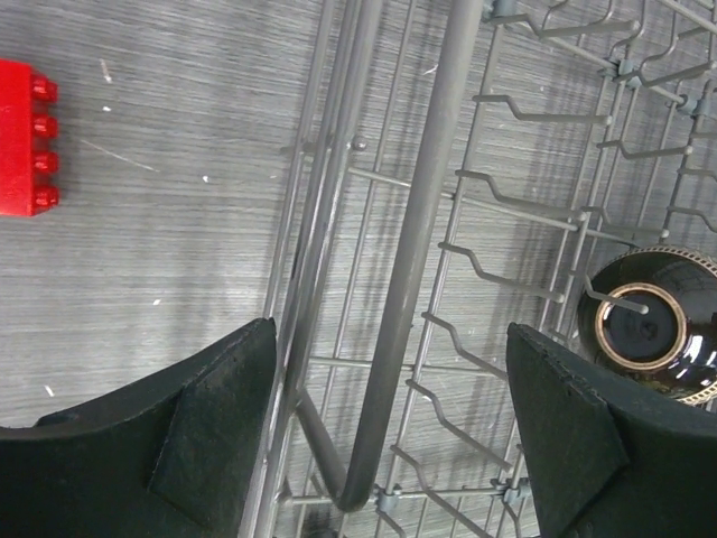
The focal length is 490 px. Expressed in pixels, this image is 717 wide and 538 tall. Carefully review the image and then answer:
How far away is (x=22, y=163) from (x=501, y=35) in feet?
0.908

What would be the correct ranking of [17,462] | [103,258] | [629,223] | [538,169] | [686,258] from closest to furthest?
[17,462] < [103,258] < [686,258] < [538,169] < [629,223]

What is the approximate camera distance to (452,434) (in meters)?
0.364

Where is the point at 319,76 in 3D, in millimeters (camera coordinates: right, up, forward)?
(-21, 110, 279)

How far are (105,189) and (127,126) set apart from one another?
0.112 ft

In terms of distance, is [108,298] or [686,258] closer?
[108,298]

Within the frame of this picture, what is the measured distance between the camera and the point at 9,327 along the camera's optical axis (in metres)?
0.254

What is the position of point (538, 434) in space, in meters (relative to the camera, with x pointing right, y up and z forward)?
(0.043, -0.039, 0.111)

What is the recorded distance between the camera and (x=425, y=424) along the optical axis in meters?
0.353

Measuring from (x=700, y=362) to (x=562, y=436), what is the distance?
244 mm

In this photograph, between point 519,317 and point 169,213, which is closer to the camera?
point 169,213

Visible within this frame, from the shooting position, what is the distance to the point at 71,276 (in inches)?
10.16

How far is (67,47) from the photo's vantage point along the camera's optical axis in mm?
239

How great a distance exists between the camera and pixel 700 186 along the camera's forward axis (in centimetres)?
40.5

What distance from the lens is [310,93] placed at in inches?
11.01

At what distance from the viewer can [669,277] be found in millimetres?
286

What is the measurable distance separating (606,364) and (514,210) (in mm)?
123

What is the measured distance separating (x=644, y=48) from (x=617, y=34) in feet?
0.101

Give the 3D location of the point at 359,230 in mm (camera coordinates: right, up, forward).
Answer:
(1, 24, 307)

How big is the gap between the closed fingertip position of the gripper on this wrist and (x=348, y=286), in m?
0.162

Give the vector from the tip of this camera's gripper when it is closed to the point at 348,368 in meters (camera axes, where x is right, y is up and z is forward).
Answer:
(-0.015, -0.047, 0.174)

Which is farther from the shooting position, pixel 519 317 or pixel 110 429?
pixel 519 317

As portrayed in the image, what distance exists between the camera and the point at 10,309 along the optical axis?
252 mm

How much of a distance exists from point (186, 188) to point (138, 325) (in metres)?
0.079

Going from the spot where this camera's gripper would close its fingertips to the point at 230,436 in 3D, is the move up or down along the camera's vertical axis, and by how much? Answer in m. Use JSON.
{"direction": "down", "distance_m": 0.019}

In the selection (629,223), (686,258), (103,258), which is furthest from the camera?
(629,223)

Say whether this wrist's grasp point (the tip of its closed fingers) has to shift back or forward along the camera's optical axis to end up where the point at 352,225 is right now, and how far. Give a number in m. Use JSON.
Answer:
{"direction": "forward", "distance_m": 0.156}
